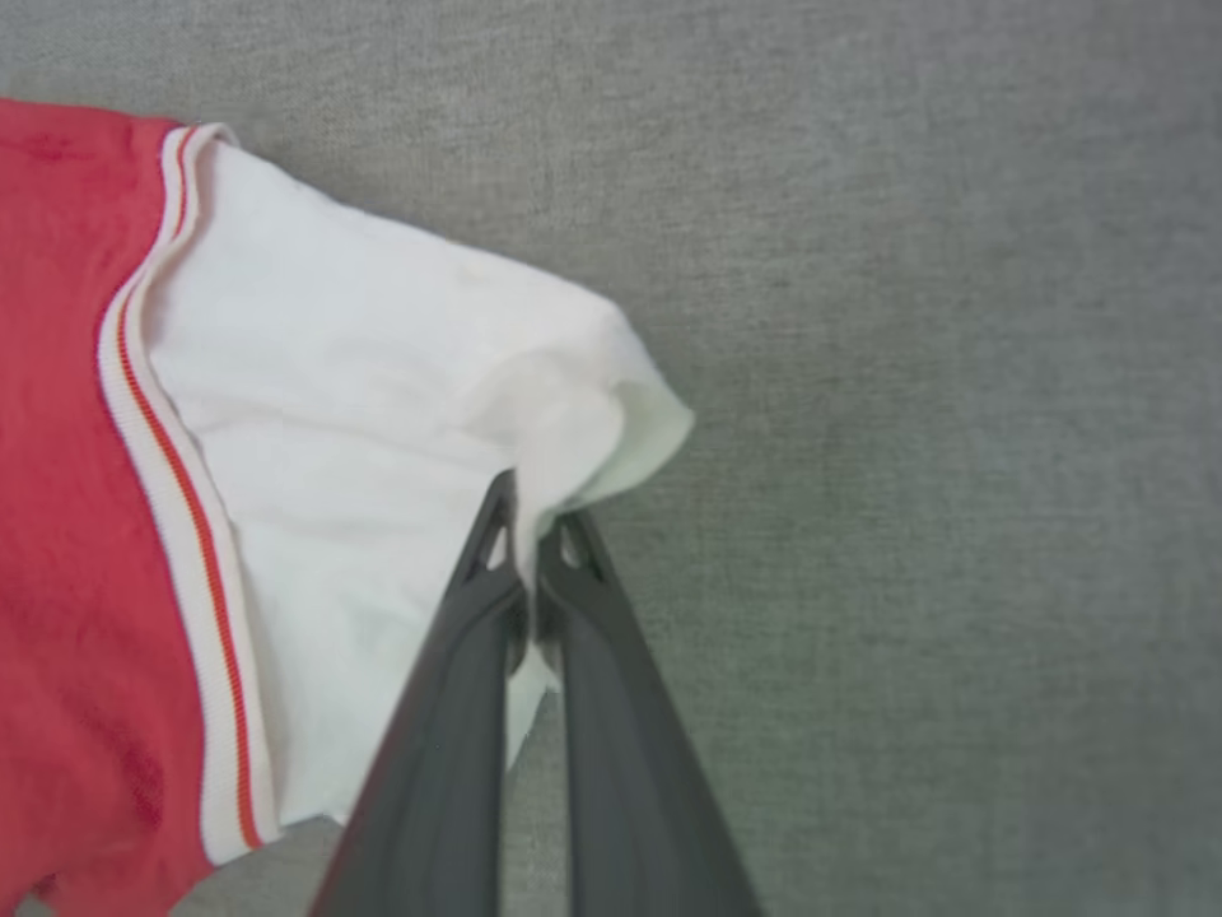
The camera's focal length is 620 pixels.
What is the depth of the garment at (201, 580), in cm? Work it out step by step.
Physical span ≈ 17.2 cm
Edge pixels: (201, 127), (201, 875)
Span in the image = 875 - 127 = 748 px
Depth = focal length · physical span / span in the image = 620 · 17.2 / 748 = 14.3 cm
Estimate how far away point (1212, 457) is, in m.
0.11
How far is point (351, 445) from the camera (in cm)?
12.9
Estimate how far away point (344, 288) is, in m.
0.13
